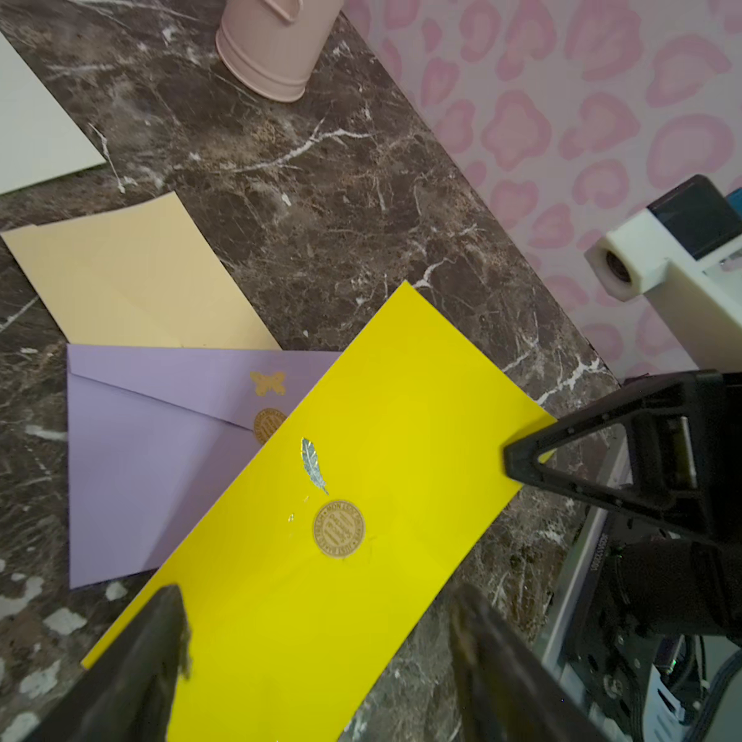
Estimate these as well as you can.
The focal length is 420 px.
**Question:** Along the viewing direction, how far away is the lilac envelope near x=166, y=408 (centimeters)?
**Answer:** 23.0 cm

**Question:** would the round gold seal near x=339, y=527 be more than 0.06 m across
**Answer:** no

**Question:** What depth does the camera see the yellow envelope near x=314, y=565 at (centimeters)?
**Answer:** 19.9 cm

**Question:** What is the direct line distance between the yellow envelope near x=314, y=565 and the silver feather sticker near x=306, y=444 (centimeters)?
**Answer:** 5.4 cm

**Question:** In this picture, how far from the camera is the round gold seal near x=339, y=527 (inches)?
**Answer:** 8.0 in

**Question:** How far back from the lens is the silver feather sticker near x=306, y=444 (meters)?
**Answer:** 0.204 m

